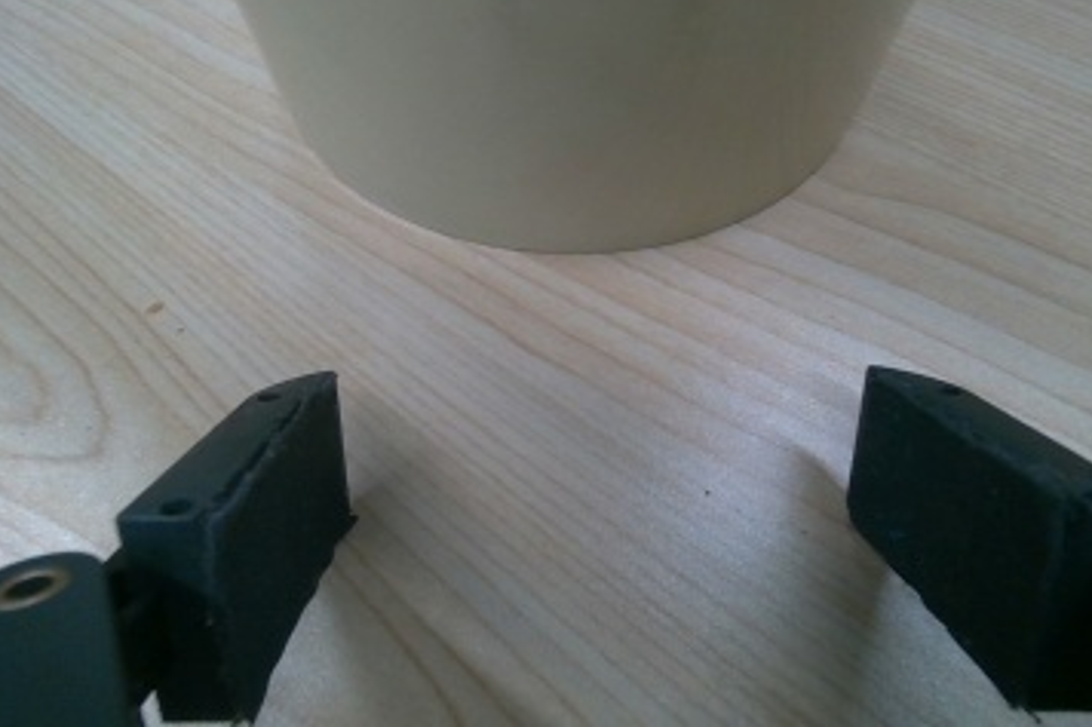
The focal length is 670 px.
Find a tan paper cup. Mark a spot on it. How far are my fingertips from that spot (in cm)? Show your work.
Where the fingertips would meet: at (594, 397), depth ~ 11.2 cm
Tan paper cup: at (550, 121), depth ~ 10.0 cm
Ahead = object depth - fingertip depth = 10.0 - 11.2 = -1.2 cm
Right of the fingertips ~ -0.7 cm
Down from the fingertips ~ -4.2 cm
Distance = sqrt(ahead**2 + right**2 + down**2) = sqrt((-1.2)**2 + (-0.7)**2 + (-4.2)**2) = 4.4 cm
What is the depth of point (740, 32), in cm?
9.2
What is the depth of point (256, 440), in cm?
6.5
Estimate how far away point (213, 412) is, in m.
0.11
